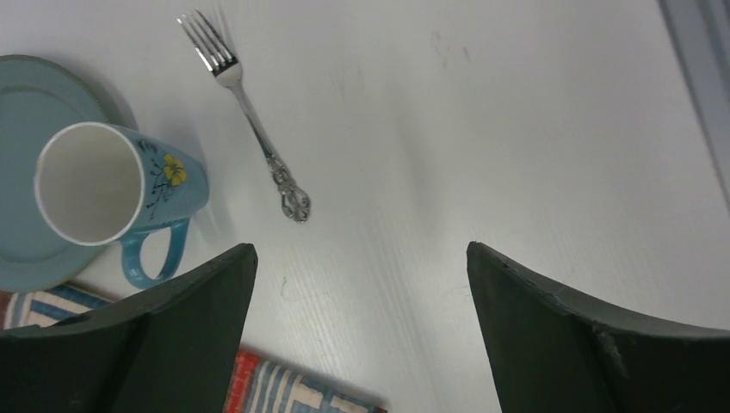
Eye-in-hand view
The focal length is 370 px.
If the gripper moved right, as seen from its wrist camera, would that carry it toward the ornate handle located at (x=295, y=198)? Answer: No
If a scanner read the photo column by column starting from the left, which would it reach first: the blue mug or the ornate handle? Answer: The blue mug
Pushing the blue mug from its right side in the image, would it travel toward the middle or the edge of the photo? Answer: The edge
